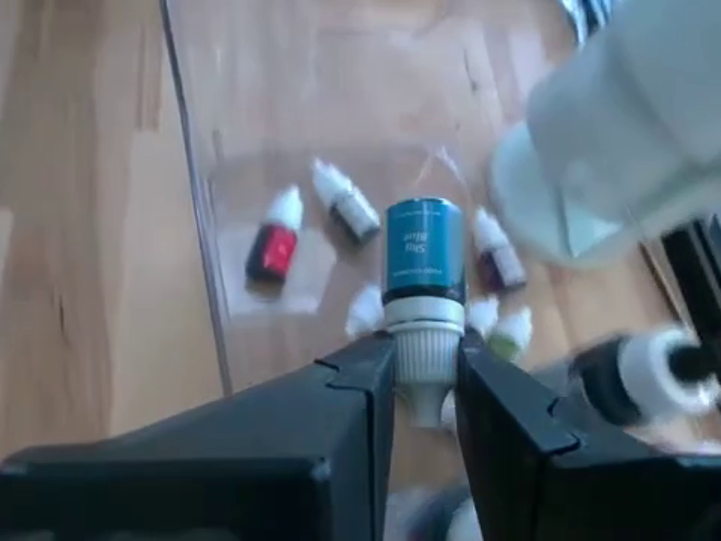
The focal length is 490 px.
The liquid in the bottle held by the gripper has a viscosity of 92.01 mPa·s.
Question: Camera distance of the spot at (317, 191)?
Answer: 256 mm.

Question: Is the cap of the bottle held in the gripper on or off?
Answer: The cap is on.

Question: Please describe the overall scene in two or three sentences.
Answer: Two dark gripper jaws hold a small white-capped bottle upside down over a light wooden surface. Several other small bottles with white caps lie on or near a clear, transparent sheet or tray. A large white object stands at the upper right, and a larger dark bottle with a white collar is visible at the lower right.

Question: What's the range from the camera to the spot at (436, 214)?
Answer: The depth is 105 mm.

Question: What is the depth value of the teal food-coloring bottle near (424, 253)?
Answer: Its depth is about 102 mm.

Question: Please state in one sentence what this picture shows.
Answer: A dark gripper holds a small bottle with a blue label above a wooden surface on which several other small bottles are scattered.

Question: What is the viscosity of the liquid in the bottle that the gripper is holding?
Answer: The viscosity of the liquid is 92.01 mPa·s.

